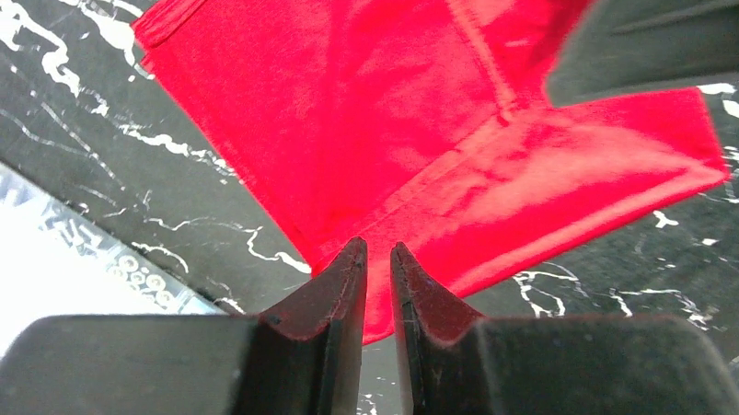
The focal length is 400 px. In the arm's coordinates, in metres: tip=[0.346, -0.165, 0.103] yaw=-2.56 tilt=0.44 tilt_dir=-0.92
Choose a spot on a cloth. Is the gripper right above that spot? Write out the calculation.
Cloth: at (356, 79)
Going straight down, the gripper lands at: (384, 164)
Gap right in the image ≈ -0.015 m
Gap up in the image ≈ 0.047 m
Image right, in the arm's axes = (cos(yaw), sin(yaw)) = (cos(-2.56), sin(-2.56)) = (-0.836, -0.549)
Image up, in the arm's axes = (-sin(yaw), cos(yaw)) = (0.549, -0.836)
Move = gap right × image right + gap up × image up = -0.015 × (-0.836, -0.549) + 0.047 × (0.549, -0.836) = (0.038, -0.031) m
New position = tip + move = (0.346, -0.165) + (0.038, -0.031) = (0.384, -0.196) m
Distance to move = √(0.038² + (-0.031)²) = 0.049 m
Lined up (within 0.02 m)? 0.049 ≥ 0.02, so no
